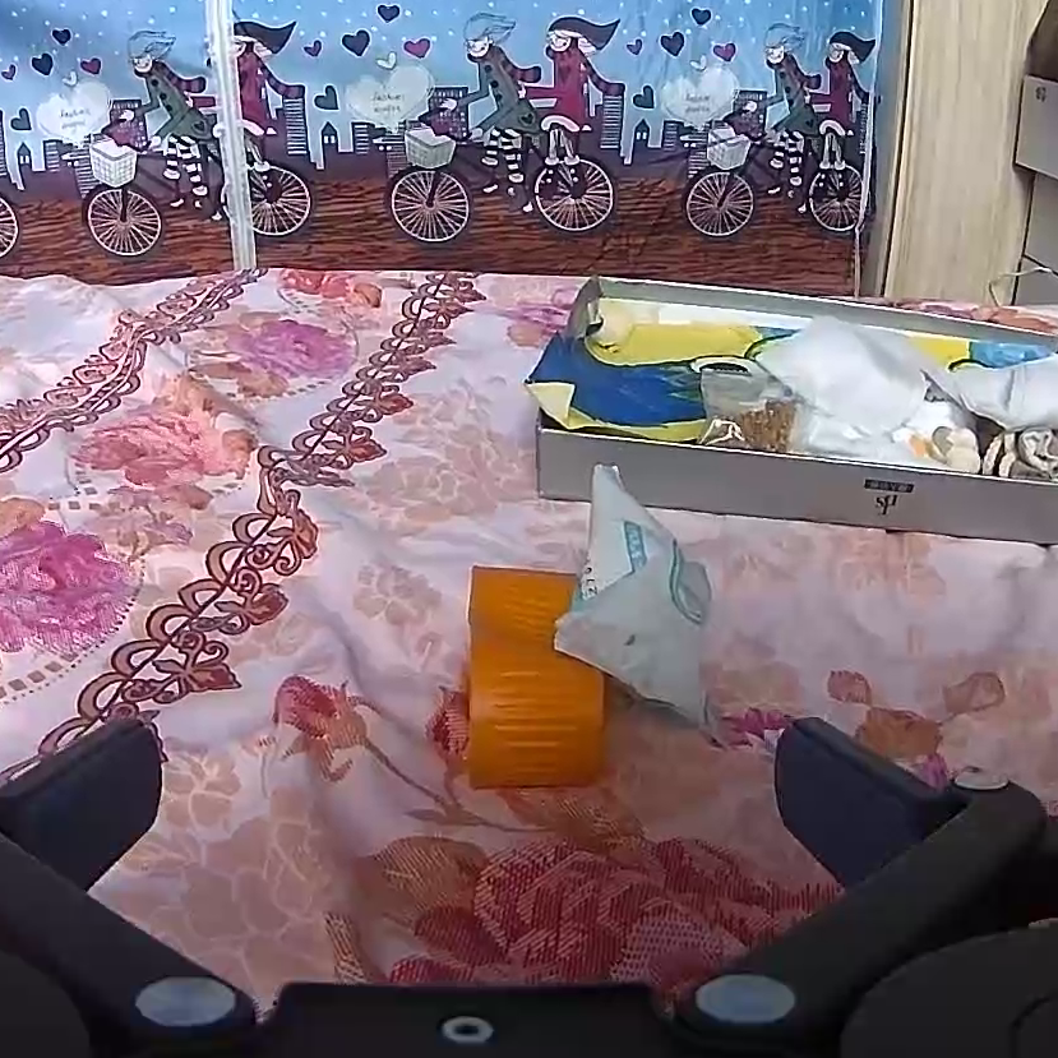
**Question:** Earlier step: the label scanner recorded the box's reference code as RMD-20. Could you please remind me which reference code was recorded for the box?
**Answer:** The recorded reference code was RMD-20.

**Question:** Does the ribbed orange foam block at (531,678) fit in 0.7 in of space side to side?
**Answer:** No

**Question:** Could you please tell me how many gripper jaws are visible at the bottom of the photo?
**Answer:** There are two gripper jaws visible.

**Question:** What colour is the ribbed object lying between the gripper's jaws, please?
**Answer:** The ribbed object is orange.

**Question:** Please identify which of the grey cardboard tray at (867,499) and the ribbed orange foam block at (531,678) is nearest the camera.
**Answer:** The ribbed orange foam block

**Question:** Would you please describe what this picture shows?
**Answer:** A black gripper faces a ribbed item and a small crumpled packet on a floral cloth, with an open box of assorted things behind them and a curtain printed with cyclists in the background.

